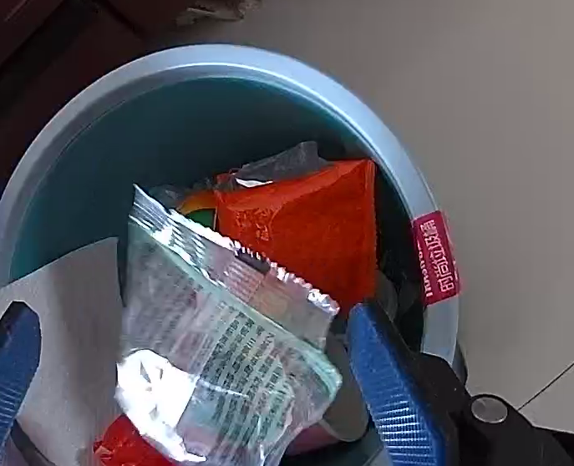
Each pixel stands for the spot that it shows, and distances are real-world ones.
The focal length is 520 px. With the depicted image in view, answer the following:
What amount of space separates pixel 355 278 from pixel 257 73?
0.342 feet

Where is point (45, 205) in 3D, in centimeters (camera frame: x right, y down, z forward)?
(-13.3, -1.3, 26.2)

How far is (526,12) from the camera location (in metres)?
0.597

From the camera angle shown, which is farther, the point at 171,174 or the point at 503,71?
the point at 503,71

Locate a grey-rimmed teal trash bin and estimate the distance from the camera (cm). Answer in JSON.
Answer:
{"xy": [68, 133], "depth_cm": 24.4}

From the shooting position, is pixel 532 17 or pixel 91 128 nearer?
pixel 91 128

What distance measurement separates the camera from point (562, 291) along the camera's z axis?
1.791 ft

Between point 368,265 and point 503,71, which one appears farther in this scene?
point 503,71

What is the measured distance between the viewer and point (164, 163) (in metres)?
0.296

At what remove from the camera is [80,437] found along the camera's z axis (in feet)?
0.788

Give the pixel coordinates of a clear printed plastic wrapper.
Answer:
(220, 350)

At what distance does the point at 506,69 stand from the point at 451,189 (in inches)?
6.87

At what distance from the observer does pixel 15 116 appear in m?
0.568

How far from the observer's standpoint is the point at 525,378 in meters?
0.544

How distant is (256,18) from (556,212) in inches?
19.73

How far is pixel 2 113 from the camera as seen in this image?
54.5cm

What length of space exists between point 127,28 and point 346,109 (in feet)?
1.577

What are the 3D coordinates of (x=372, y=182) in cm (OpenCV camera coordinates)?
(3.8, -2.1, 22.2)

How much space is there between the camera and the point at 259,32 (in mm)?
715
